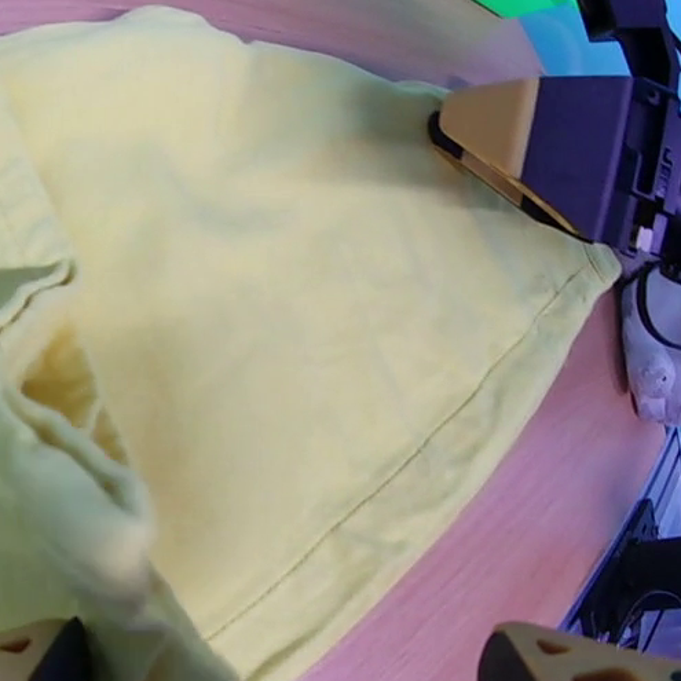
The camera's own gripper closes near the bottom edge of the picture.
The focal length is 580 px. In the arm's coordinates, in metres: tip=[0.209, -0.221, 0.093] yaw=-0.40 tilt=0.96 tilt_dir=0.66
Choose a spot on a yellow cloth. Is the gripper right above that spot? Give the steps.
Yellow cloth: pixel (143, 290)
Where the gripper would land: (125, 611)
Offset right in the picture ≈ -0.006 m (measured in the arm's xy plane; from this camera angle, the point appears right of the landing spot)
Offset up in the picture ≈ 0.099 m
Picture right, in the arm's axes = (cos(yaw), sin(yaw)) = (cos(-0.40), sin(-0.40)) = (0.921, -0.389)
Picture up, in the arm's axes = (-sin(yaw), cos(yaw)) = (0.389, 0.921)
Move = offset right · picture right + offset up · picture up = -0.006 · (0.921, -0.389) + 0.099 · (0.389, 0.921) = (0.033, 0.094) m
Goal = tip + move = (0.209, -0.221) + (0.033, 0.094) = (0.242, -0.127) m
Distance to move = √(0.033² + 0.094²) = 0.100 m
Lined up (within 0.02 m)? 0.100 ≥ 0.02, so no
